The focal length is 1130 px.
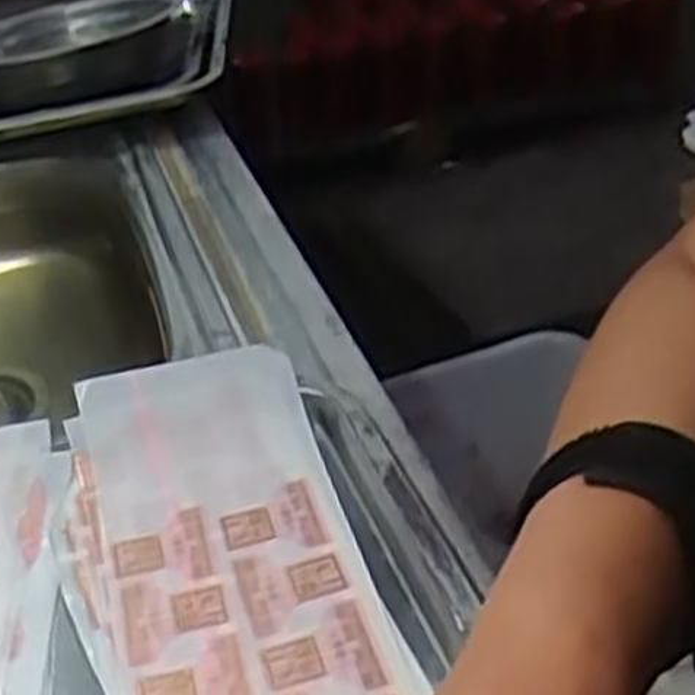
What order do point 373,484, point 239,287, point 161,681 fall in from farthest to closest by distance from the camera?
point 239,287 > point 373,484 > point 161,681

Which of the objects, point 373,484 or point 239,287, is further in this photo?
point 239,287

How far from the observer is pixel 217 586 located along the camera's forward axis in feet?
1.516

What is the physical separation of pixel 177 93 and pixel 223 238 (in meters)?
0.196

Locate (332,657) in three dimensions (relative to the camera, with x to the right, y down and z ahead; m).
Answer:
(-0.005, 0.117, 0.424)

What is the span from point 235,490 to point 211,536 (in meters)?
0.032

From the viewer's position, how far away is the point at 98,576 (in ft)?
1.556

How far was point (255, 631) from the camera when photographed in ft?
1.445

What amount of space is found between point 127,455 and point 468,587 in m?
0.184

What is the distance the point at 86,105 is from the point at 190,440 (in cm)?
43.5

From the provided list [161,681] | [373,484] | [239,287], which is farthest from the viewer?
[239,287]

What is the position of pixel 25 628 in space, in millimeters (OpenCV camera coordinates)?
(-132, 116, 447)

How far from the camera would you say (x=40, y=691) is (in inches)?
16.58

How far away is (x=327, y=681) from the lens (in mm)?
414

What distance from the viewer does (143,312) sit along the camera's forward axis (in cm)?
92.8

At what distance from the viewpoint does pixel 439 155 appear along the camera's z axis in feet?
8.022

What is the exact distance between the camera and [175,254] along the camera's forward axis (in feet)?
2.340

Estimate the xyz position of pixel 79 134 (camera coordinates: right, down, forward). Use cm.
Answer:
(-21.2, -16.8, 89.2)

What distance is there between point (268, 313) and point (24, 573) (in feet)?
0.744

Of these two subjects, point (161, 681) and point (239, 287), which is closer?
point (161, 681)

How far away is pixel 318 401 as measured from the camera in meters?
0.558

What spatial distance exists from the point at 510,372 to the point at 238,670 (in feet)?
3.281
